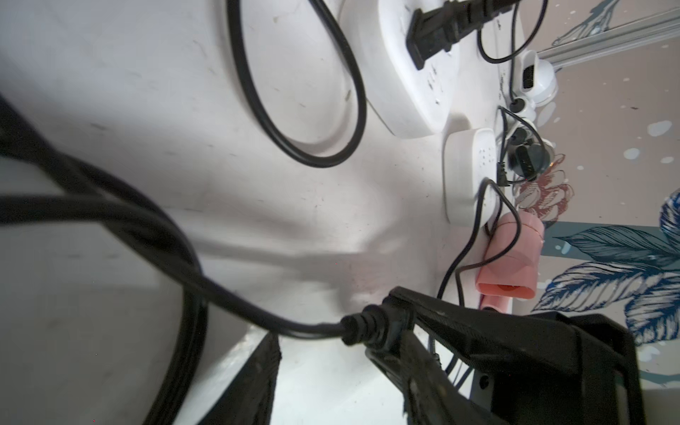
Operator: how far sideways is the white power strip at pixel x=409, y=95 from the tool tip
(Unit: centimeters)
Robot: right: 4.1 centimeters
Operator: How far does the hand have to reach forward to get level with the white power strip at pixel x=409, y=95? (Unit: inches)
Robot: 3.5 inches
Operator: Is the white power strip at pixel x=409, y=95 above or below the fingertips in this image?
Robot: above
